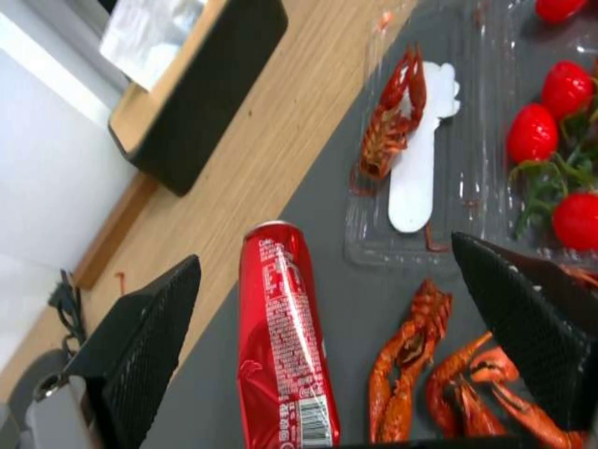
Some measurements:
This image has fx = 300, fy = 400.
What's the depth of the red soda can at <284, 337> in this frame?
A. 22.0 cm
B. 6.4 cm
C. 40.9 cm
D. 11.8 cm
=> A
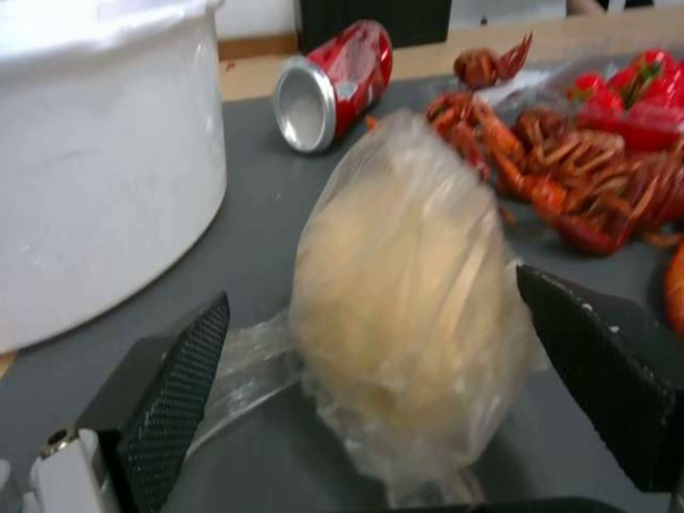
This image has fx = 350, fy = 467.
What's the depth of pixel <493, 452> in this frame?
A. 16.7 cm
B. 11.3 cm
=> B
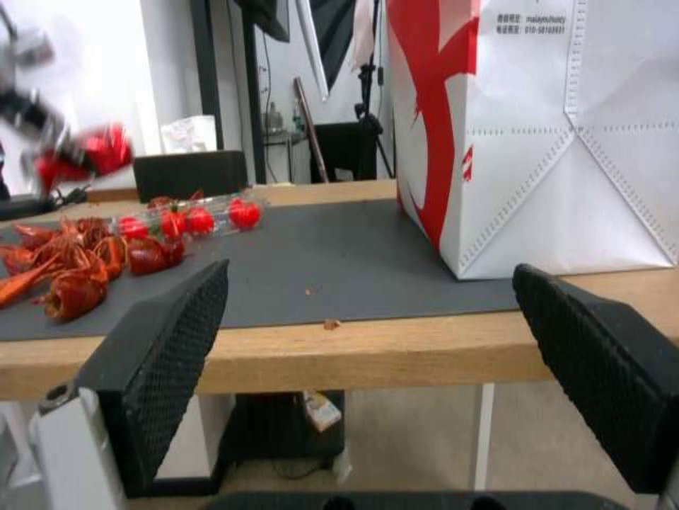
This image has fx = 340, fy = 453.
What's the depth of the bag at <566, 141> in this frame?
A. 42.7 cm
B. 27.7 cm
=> B
